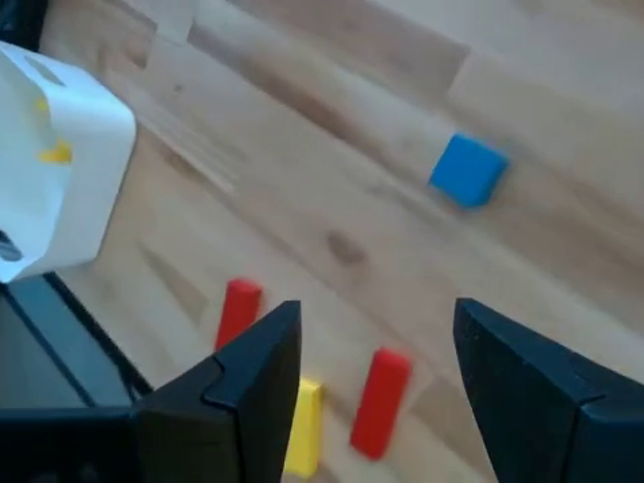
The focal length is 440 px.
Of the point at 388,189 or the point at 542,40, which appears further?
the point at 388,189

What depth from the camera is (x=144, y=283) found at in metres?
0.44

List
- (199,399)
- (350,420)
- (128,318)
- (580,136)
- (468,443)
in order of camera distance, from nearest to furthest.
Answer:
(199,399), (580,136), (468,443), (350,420), (128,318)

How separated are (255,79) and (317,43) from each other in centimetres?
6.0

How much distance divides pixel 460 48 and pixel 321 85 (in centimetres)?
10.0

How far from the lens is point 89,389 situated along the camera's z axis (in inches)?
20.14

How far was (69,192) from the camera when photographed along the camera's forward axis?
1.320ft

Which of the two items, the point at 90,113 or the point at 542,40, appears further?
the point at 90,113

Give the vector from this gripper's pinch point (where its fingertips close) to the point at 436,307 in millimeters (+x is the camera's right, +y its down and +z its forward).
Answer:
(60, 25, 173)

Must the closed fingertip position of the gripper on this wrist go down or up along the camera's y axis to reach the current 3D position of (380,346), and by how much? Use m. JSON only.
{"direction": "down", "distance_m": 0.056}

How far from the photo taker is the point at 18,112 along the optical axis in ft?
1.49

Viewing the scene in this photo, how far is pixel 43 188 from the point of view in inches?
20.01

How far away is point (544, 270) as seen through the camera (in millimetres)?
245

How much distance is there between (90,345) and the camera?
50.3 centimetres

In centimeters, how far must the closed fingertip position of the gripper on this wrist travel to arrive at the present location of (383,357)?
20.0

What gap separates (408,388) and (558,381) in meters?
0.25

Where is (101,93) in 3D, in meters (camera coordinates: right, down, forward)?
(-0.208, -0.140, 0.418)

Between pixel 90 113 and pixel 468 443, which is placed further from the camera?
pixel 90 113

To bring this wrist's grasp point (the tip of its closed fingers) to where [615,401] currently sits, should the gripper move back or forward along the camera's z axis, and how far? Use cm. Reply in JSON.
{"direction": "back", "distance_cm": 5.1}

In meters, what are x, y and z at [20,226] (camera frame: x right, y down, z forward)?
(-0.332, -0.017, 0.491)

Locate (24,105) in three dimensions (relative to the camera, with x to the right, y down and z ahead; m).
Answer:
(-0.304, -0.139, 0.455)

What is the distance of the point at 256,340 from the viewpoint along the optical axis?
8.3cm

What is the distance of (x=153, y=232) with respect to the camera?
427 millimetres

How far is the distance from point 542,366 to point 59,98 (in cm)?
40.5

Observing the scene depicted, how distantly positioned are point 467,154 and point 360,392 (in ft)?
0.61

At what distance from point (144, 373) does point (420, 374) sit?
0.30 meters

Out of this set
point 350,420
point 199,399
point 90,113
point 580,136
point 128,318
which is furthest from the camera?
point 128,318
